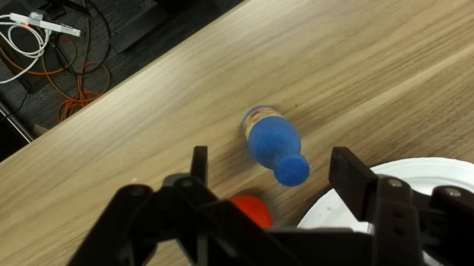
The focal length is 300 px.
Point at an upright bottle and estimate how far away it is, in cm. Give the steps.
Position in the image: (274, 139)
Opposite edges: (250, 154), (300, 138)
Apparent size = √((300 − 250)² + (154 − 138)²) = 52 px
Actual size ≈ 3.2 cm
Distance = focal length × actual size ÷ apparent size = 300 × 3.2 ÷ 52 = 18.5 cm
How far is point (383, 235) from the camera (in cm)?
8.4
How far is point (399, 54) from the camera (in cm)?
24.0
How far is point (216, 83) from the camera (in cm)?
24.7
